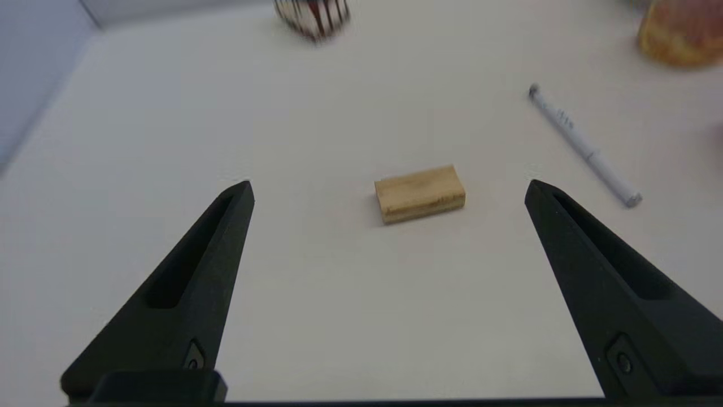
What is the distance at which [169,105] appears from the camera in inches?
15.24

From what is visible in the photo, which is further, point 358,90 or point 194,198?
point 358,90

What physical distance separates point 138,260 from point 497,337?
25.6 centimetres

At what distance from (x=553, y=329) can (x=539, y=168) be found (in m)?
0.127

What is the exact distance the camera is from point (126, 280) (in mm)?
261

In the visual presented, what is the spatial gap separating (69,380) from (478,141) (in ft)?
0.978

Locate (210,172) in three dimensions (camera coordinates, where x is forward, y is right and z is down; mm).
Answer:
(318, -137, -32)

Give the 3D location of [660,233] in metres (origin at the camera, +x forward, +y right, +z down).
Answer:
(0.239, 0.194, 0.017)

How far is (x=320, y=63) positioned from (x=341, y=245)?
0.788 feet

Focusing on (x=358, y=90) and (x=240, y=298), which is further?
(x=358, y=90)

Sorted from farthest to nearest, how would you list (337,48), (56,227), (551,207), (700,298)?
(337,48)
(56,227)
(700,298)
(551,207)

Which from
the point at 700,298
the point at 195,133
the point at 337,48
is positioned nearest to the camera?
the point at 700,298

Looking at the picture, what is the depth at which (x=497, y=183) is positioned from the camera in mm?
278

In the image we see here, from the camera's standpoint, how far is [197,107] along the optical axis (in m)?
0.378

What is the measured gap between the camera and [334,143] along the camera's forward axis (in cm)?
32.3

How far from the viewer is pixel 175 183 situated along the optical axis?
315 mm

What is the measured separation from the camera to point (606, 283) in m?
0.082

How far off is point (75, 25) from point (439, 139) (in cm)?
51.7

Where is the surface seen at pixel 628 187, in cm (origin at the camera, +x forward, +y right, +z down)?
(25.2, 18.3, -1.4)

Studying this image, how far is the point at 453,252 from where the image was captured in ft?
0.809

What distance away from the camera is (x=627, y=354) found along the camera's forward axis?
0.075 meters

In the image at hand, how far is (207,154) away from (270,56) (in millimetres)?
161
